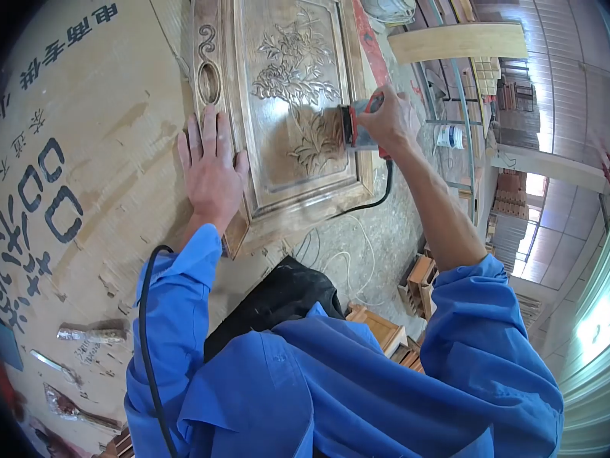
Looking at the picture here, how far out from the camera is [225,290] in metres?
0.41

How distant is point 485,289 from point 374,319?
66.71 inches

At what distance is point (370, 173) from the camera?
22.20 inches

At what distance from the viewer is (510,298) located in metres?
0.17

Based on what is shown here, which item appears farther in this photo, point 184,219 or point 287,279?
point 287,279

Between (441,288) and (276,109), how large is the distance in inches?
15.02

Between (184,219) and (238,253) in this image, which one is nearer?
(184,219)

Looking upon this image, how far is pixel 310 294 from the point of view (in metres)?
0.54

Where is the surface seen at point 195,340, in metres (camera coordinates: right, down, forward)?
(-0.139, 0.137, 0.244)

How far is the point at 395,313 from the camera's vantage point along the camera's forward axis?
2.83 metres

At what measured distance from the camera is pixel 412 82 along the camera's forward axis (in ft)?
6.36

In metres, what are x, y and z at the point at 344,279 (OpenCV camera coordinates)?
(0.319, 0.418, 1.876)

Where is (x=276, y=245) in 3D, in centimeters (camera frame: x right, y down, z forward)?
(-5.7, 3.3, 46.1)

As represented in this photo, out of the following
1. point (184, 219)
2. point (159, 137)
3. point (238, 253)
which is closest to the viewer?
point (159, 137)

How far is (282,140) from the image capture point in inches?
15.54

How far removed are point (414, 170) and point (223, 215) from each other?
0.919ft

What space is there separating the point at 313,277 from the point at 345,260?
4.084 feet

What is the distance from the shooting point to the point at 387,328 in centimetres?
159.6

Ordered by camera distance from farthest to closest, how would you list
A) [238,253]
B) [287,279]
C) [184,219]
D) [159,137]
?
[287,279] → [238,253] → [184,219] → [159,137]

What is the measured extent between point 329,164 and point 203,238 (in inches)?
12.16

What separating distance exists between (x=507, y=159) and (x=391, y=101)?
879.8 centimetres

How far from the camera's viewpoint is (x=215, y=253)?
0.29m
